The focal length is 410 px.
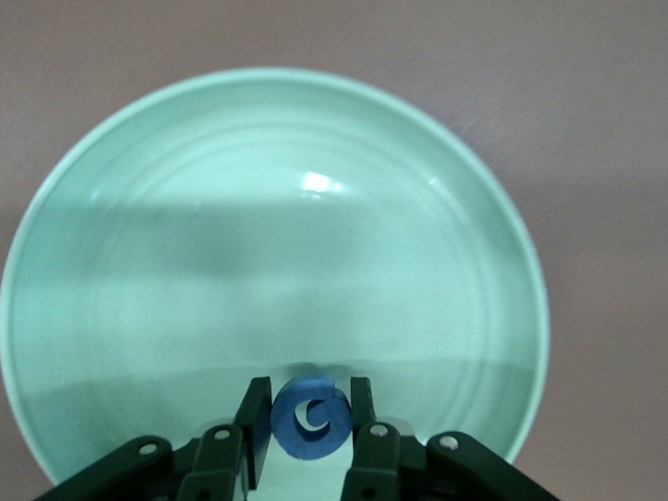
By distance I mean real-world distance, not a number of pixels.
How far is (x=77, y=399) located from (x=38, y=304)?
1.65 inches

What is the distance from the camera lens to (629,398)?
0.175m

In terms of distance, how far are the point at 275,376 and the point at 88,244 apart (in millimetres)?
89

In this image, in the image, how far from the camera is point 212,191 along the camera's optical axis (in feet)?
0.513

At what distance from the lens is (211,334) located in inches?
6.56

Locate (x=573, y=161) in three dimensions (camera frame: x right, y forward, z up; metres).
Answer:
(0.094, 0.159, 0.036)

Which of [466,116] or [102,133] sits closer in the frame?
[102,133]

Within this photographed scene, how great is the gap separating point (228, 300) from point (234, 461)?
7.4 cm

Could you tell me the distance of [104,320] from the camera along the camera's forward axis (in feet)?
0.535

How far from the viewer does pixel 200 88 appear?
130 millimetres

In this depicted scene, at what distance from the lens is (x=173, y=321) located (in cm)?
16.6

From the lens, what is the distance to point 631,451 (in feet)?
0.588

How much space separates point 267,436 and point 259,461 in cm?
1.6

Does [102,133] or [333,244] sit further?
[333,244]

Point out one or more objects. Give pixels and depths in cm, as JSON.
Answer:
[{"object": "plate", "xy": [272, 209], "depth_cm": 15.8}]

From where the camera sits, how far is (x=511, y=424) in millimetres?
150

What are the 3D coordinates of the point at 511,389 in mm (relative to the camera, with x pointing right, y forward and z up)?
(66, 152, -52)
